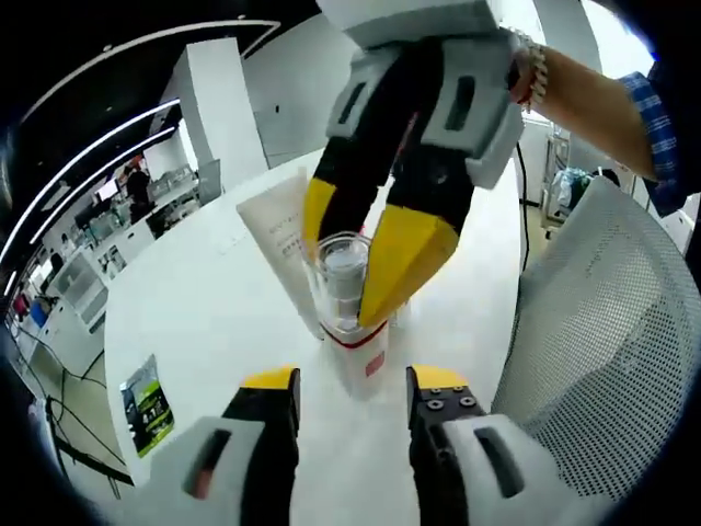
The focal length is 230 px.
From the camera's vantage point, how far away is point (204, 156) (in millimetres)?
2285

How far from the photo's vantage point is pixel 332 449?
0.160 meters

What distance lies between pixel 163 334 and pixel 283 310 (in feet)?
0.839

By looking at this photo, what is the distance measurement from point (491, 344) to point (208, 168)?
236.0 cm

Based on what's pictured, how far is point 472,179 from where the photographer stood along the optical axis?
6.2cm

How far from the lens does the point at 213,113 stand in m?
1.952

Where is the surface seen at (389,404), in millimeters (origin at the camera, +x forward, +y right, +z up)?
(189, 33, -135)

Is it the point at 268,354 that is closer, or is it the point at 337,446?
the point at 337,446

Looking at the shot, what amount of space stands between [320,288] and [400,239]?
0.042m

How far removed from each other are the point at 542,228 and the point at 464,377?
86.39 inches

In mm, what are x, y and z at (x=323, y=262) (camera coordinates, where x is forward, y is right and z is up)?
(89, -12, 0)

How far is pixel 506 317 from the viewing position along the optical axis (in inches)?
9.17

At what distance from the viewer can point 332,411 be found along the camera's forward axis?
192 millimetres

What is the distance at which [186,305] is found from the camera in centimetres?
35.6

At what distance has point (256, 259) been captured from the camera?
1.424 ft

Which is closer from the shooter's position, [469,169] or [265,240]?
[469,169]

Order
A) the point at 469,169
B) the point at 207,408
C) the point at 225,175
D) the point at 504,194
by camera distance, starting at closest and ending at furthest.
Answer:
the point at 469,169 < the point at 207,408 < the point at 504,194 < the point at 225,175

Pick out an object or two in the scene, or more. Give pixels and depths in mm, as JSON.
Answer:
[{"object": "pump bottle", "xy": [348, 289], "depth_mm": 89}]
